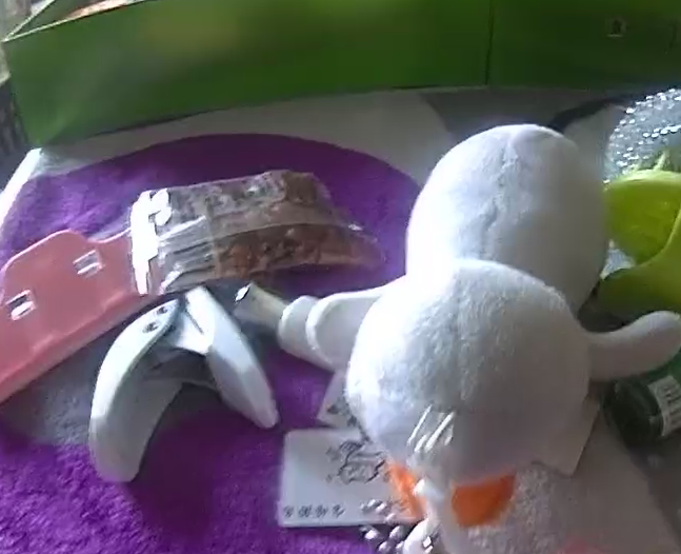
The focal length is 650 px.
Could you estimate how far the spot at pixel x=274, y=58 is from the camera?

33.6cm.

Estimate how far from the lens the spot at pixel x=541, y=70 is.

34.4cm.

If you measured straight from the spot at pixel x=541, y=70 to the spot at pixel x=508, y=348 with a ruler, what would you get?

27.1cm.

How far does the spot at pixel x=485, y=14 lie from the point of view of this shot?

32.3cm.

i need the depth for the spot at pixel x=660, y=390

15.4cm.

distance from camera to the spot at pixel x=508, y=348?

12.0cm.

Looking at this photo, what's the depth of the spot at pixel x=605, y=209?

18.3cm.

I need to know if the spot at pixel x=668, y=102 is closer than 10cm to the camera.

No.

